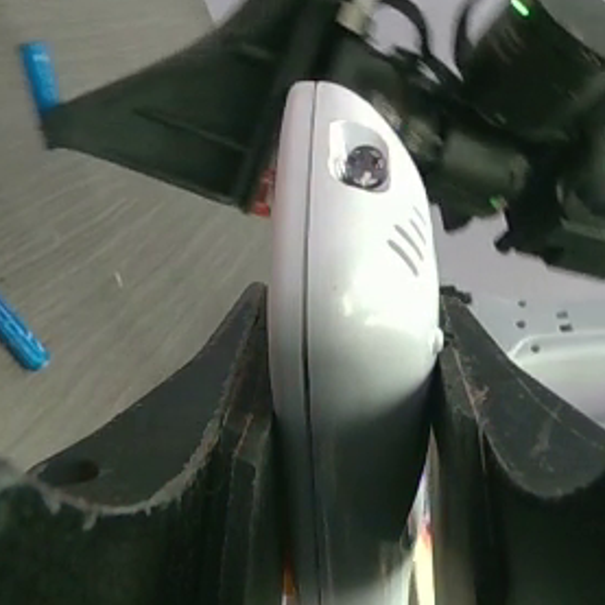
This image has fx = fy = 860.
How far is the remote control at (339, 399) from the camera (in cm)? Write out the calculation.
True span ≈ 1.7 cm
Edges: (273, 403), (426, 396)
Span in the image = √((426 - 273)² + (403 - 396)²) = 153 px
Depth = focal length × true span / span in the image = 860 × 1.7 / 153 = 9.6 cm
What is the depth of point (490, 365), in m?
0.104
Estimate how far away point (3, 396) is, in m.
0.349
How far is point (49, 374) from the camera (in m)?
0.384
